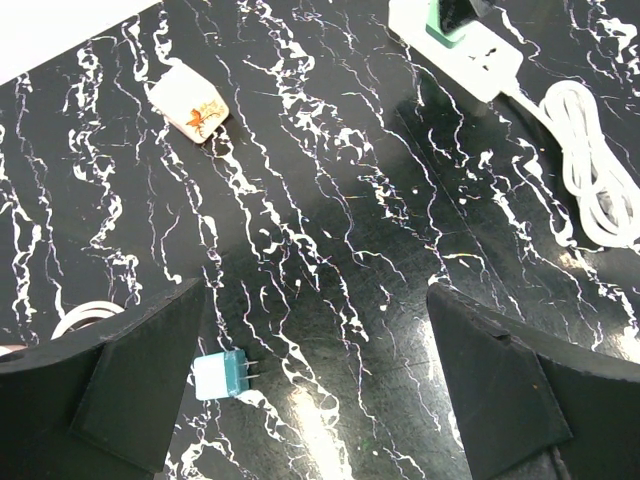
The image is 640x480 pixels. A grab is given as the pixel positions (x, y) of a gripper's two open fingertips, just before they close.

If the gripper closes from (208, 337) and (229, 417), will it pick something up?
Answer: Yes

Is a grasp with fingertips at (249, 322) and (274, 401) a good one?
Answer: No

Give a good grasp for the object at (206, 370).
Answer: [[225, 341], [228, 406]]

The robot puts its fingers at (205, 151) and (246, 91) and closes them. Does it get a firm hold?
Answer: No

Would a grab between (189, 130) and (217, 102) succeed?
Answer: No

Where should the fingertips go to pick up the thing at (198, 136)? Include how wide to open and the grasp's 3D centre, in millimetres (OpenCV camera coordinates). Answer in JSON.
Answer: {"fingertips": [[178, 140], [213, 79]], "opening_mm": 84, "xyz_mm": [-143, -154, 444]}

